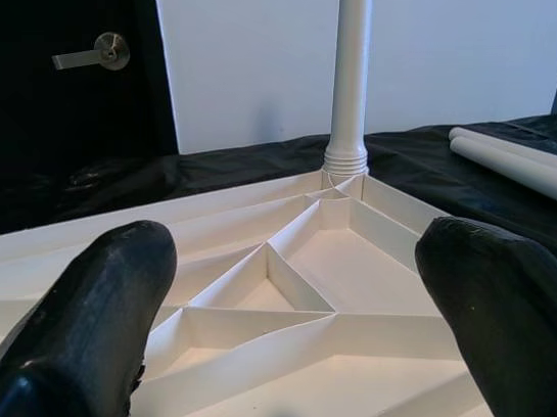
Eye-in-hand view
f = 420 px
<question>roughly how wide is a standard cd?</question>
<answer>a standard cd is about 12 centimetres across.</answer>
<question>Does the camera see the surface at column 354, row 401 at a greater distance than the surface at column 186, row 61?</question>
<answer>no</answer>
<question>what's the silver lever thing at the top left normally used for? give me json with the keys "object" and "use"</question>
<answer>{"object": "door handle", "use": "opening and closing a door"}</answer>
<question>Depth ordering question: the standing leg seen at column 349, row 79 in front of the surface at column 548, row 44 relative to the camera?</question>
<answer>yes</answer>
<question>What depth would a depth sensor at the camera report for the surface at column 486, row 309? Use inches. Use a full sentence.</question>
<answer>Looking through the camera, the surface at column 486, row 309 is about 3.0 in away.</answer>
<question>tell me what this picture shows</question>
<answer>two dark gripper fingers frame a white ribbed panel with a white post standing at its corner, with more white tubes lying on black sheeting, a pale wall behind and a black door at the left.</answer>
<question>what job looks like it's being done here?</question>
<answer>it looks like someone is putting together or taking apart a small white table.</answer>
